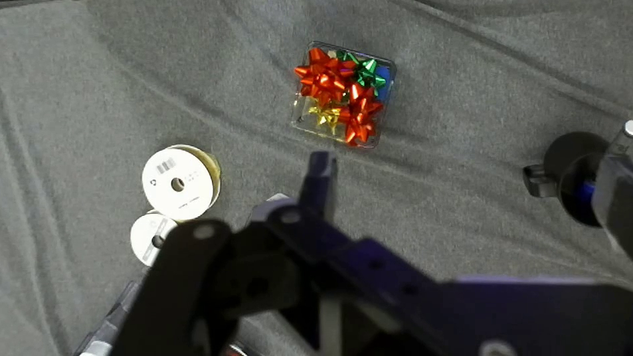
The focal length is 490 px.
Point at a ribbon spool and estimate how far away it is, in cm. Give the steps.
Position in the image: (180, 171)
Endpoints: (146, 164), (216, 199)
Apparent size = √((216 − 146)² + (199 − 164)²) = 78 px
Actual size ≈ 11.1 cm
Distance from the camera = focal length × actual size ÷ apparent size = 490 × 11.1 ÷ 78 = 69.7 cm
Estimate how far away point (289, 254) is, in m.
0.11
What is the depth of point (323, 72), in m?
0.54
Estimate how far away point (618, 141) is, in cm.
45.6
